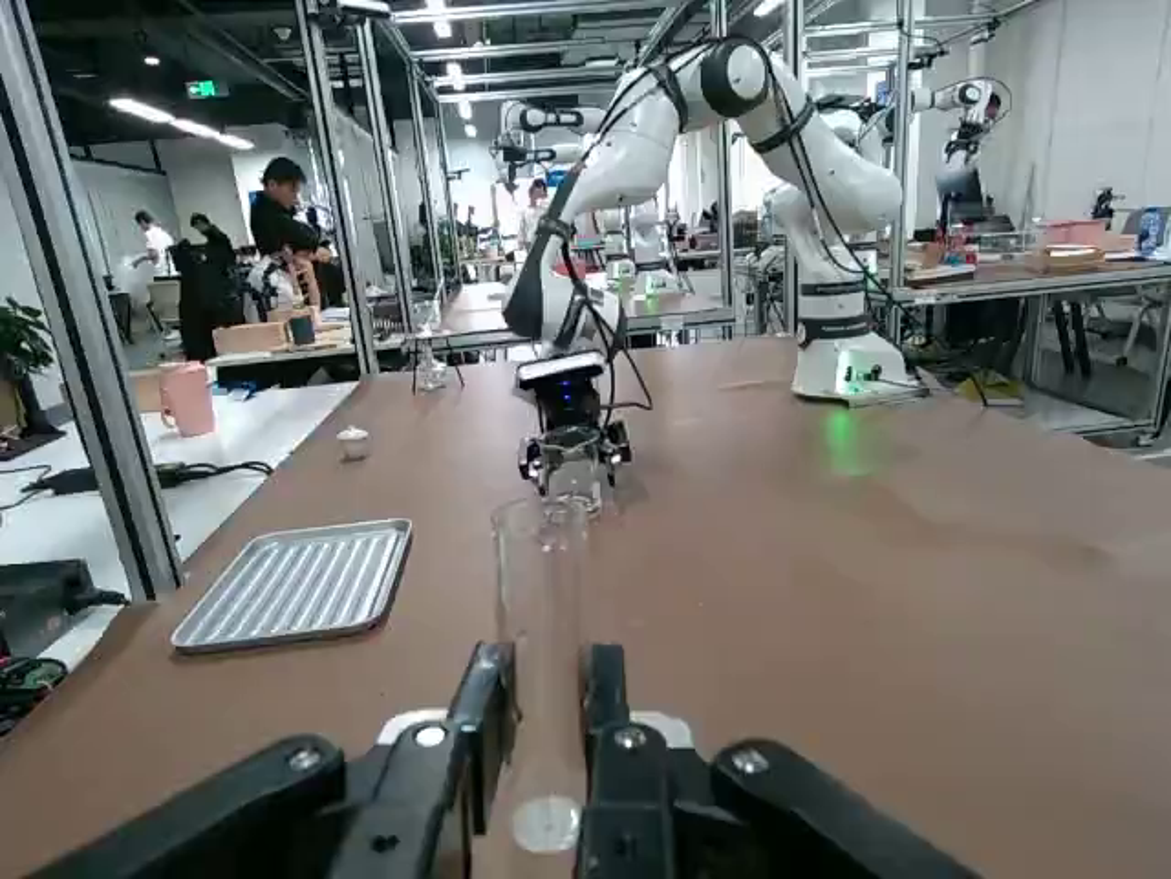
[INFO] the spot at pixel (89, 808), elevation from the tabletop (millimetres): 0
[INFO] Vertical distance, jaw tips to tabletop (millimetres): 249
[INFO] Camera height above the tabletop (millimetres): 343
